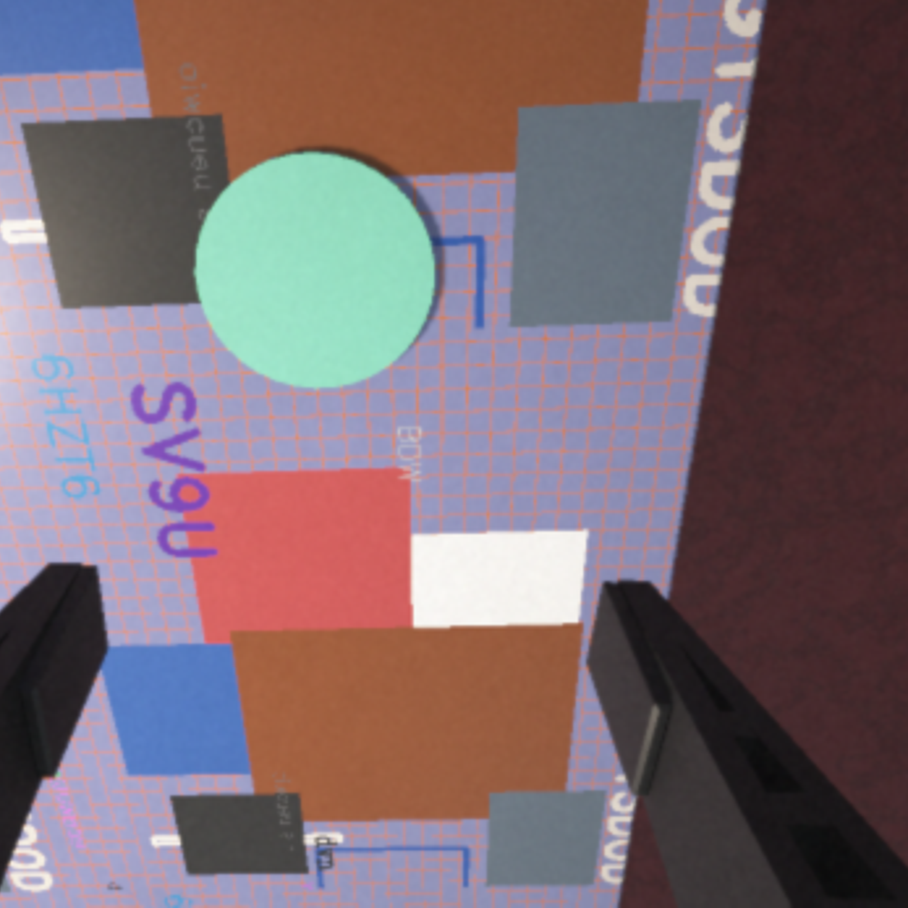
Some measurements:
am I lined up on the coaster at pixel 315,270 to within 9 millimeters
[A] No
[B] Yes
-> [A] No
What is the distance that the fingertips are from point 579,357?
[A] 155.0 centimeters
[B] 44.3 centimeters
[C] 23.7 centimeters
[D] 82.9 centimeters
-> [C] 23.7 centimeters
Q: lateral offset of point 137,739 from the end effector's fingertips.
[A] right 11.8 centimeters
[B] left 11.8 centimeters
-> [B] left 11.8 centimeters
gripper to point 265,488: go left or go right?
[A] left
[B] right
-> [A] left
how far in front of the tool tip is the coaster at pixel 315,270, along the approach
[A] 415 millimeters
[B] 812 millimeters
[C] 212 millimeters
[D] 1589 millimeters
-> [C] 212 millimeters
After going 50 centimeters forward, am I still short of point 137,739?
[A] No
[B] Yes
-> [A] No
